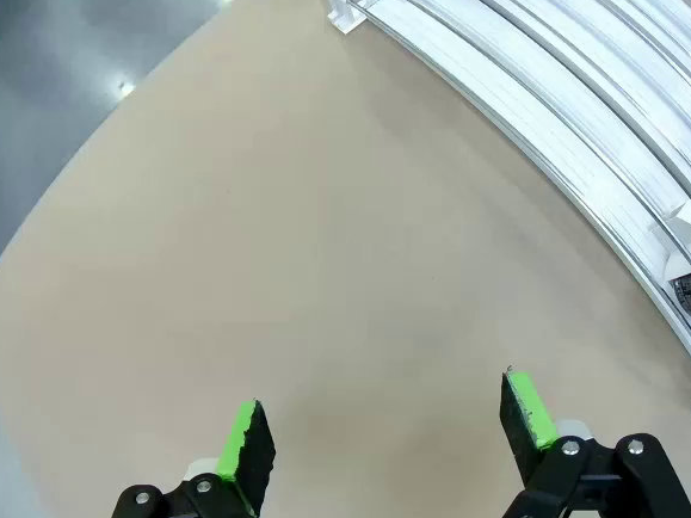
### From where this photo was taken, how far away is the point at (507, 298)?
About 23.6 centimetres

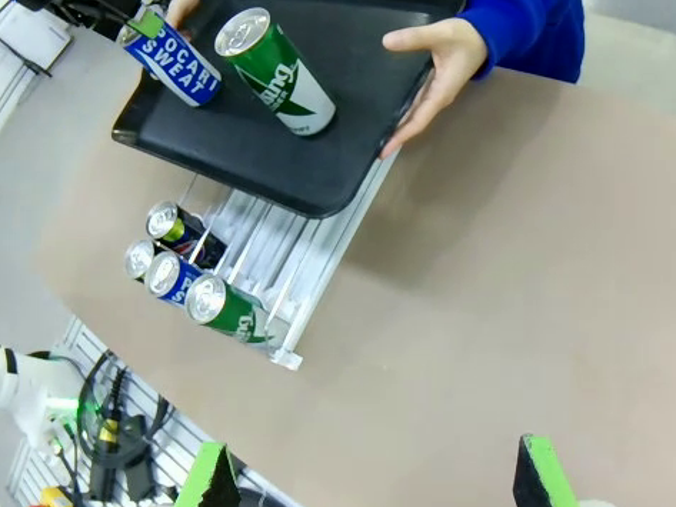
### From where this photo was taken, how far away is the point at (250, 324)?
About 55.3 centimetres

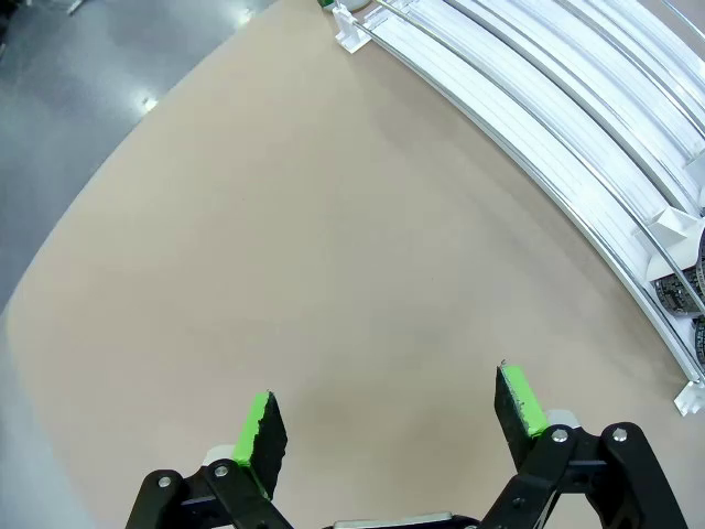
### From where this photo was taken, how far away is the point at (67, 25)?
About 172.4 centimetres

